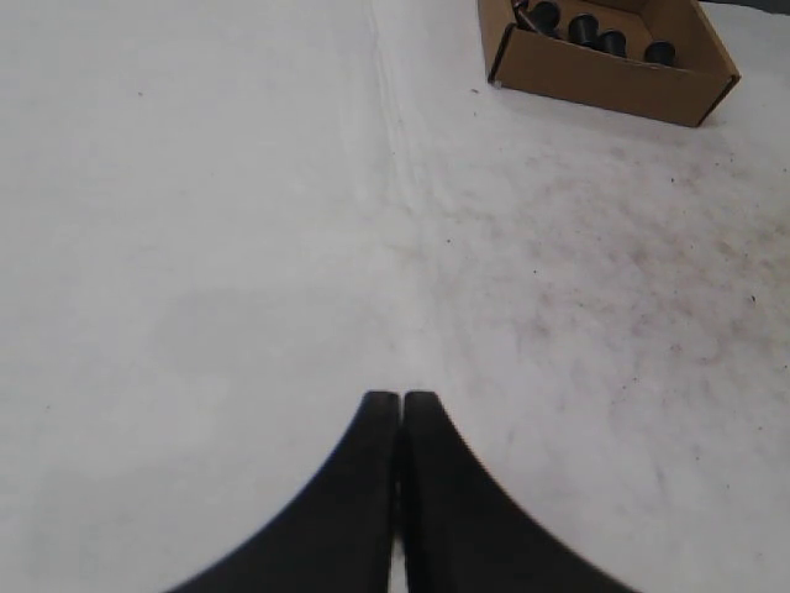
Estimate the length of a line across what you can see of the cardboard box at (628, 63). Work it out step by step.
True size ≈ 15.9 cm
Edges: (485, 63), (732, 63)
Size in pixels = 732 − 485 = 247 px
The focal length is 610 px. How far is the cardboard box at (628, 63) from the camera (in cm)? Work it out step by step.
Depth = focal length × true size ÷ size in pixels = 610 × 15.9 ÷ 247 = 39.3 cm
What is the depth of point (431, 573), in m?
0.063
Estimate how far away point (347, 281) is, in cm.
26.0
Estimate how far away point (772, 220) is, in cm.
36.3
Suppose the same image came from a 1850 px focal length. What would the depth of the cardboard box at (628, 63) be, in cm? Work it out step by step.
Depth = focal length × true size ÷ size in pixels = 1850 × 15.9 ÷ 247 = 119.1 cm
